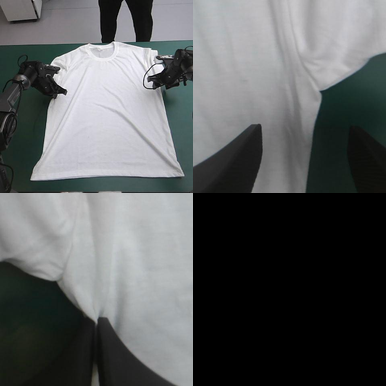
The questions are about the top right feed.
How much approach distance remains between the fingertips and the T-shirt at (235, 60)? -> About 3.9 centimeters.
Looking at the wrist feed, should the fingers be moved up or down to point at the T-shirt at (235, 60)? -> Up.
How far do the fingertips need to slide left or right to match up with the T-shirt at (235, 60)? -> Left 5.0 centimeters.
